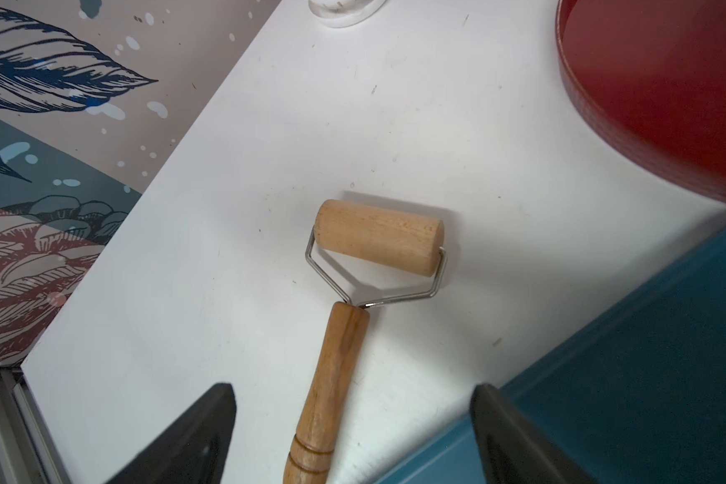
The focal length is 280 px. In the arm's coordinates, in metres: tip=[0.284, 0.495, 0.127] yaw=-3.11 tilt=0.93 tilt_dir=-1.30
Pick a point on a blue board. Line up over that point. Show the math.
Blue board: pixel (637, 395)
Spot straight below the gripper: (403, 385)
Error right in the picture: about 0.128 m
Error up in the picture: about -0.002 m
Picture right, in the arm's axes = (cos(yaw), sin(yaw)) = (cos(-3.11), sin(-3.11)) = (-1.000, -0.032)
Picture up, in the arm's axes = (-sin(yaw), cos(yaw)) = (0.032, -1.000)
Move = error right * picture right + error up * picture up = 0.128 * (-1.000, -0.032) + (-0.002) * (0.032, -1.000) = (-0.128, -0.002) m
New position = tip + move = (0.284, 0.495) + (-0.128, -0.002) = (0.156, 0.493) m
Length of the move = sqrt((-0.128)^2 + (-0.002)^2) = 0.128 m
Already lined up (within 0.02 m)? 0.128 >= 0.02, so no
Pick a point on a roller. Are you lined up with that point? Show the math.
Roller: pixel (398, 239)
Spot straight below the gripper: (403, 385)
Error right in the picture: about 0.010 m
Error up in the picture: about 0.086 m
Picture right, in the arm's axes = (cos(yaw), sin(yaw)) = (cos(-3.11), sin(-3.11)) = (-1.000, -0.032)
Picture up, in the arm's axes = (-sin(yaw), cos(yaw)) = (0.032, -1.000)
Move = error right * picture right + error up * picture up = 0.010 * (-1.000, -0.032) + 0.086 * (0.032, -1.000) = (-0.007, -0.086) m
New position = tip + move = (0.284, 0.495) + (-0.007, -0.086) = (0.277, 0.409) m
Length of the move = sqrt((-0.007)^2 + (-0.086)^2) = 0.086 m
Lined up (within 0.02 m)? 0.086 >= 0.02, so no
